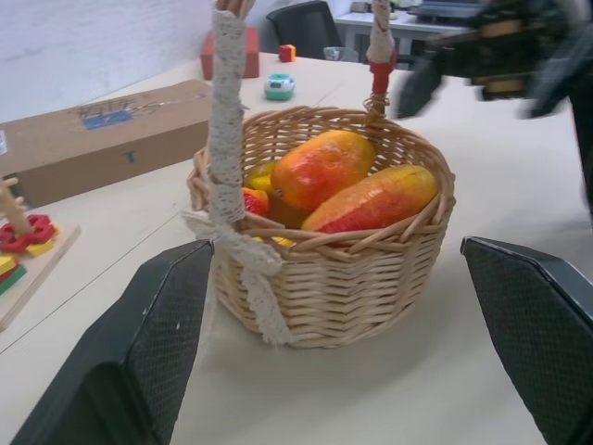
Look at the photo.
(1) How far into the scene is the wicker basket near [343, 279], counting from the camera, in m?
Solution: around 0.205 metres
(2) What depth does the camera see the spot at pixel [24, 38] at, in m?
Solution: around 0.582 metres
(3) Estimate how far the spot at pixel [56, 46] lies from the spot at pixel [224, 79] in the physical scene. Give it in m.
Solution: around 0.652 metres
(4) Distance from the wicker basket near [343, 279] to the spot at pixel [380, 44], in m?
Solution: around 0.174 metres
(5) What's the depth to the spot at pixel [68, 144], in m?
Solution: around 0.447 metres
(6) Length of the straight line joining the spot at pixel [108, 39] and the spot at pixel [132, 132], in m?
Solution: around 0.366 metres
